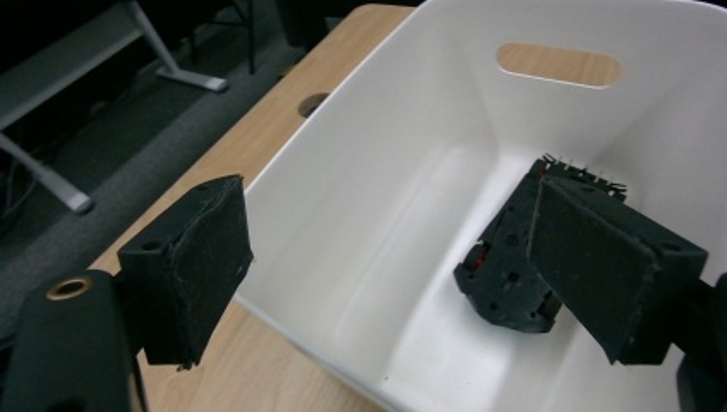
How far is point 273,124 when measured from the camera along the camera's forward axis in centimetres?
45.5

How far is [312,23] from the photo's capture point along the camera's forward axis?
4.637 ft

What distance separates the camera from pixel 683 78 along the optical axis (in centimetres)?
23.1

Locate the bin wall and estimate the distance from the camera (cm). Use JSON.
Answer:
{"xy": [446, 103], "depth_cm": 32.1}

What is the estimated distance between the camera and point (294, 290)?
9.45 inches

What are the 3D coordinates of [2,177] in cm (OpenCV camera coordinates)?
(-151.2, -12.0, 154.8)

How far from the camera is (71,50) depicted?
5.062 ft

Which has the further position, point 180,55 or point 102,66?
point 180,55

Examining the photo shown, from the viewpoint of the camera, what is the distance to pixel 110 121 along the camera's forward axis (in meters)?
1.762

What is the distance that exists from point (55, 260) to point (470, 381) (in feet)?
5.064

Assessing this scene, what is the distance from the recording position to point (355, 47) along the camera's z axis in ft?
1.741

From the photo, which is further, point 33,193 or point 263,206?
point 33,193

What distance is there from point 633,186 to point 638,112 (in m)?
0.062

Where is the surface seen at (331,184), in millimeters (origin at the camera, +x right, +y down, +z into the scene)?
(-20, -14, 239)

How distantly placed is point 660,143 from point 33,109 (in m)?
2.017

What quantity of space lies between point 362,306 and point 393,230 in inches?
2.80

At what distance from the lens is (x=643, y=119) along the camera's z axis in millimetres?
263
